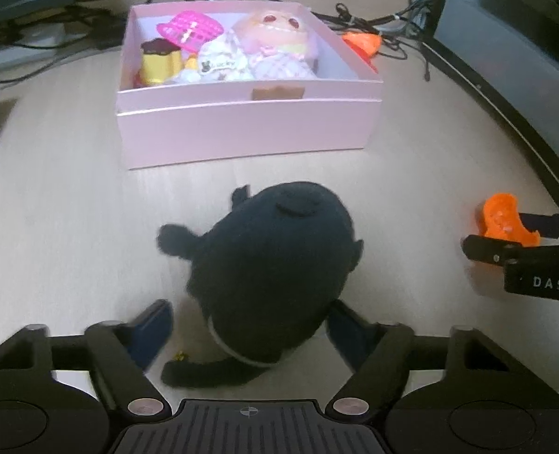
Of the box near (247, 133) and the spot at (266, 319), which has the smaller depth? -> The spot at (266, 319)
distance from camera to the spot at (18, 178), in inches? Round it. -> 9 inches
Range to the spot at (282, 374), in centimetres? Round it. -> 17 centimetres
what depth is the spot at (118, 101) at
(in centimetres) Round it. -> 19 centimetres
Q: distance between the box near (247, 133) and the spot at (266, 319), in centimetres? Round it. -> 16 centimetres
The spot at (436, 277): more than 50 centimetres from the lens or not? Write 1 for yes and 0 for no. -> 0
